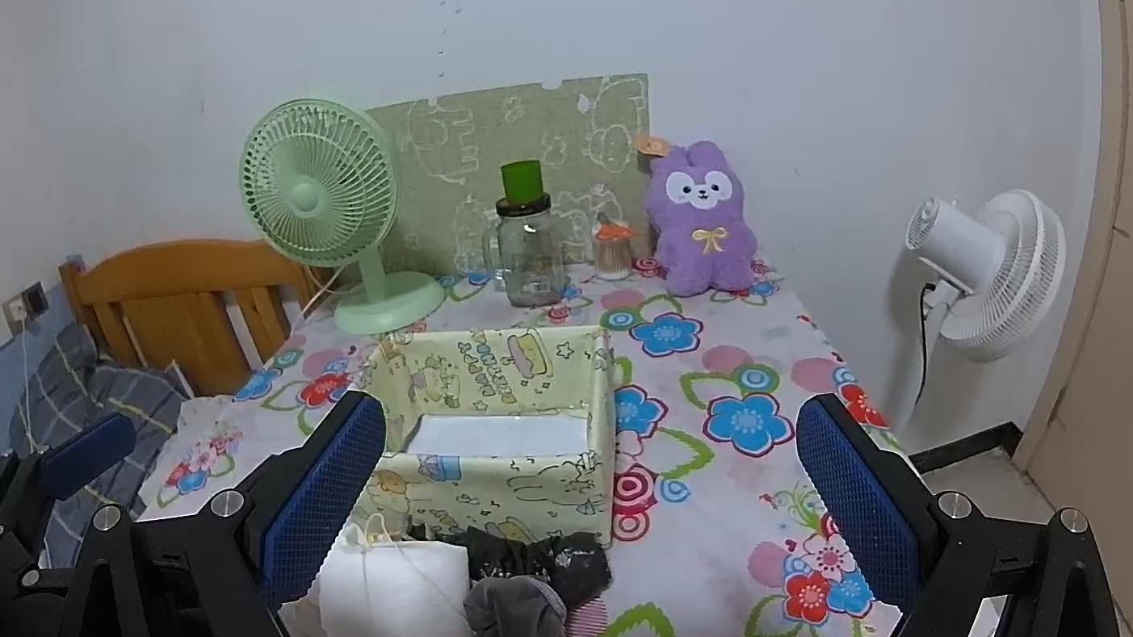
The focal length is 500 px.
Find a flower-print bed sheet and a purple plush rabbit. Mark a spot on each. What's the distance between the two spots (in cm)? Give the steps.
Flower-print bed sheet: at (739, 622), depth ≈ 23.4 cm
Purple plush rabbit: at (694, 192), depth ≈ 65.7 cm
Offset across the image ≈ 31.4 cm
Depth offset = 65.7 − 23.4 = 42.3 cm
Distance = √(offset across the image² + depth offset²) = √(31.4² + 42.3²) = 52.7 cm
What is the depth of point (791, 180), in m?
0.75
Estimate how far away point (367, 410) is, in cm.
10.0
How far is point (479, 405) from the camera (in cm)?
42.9
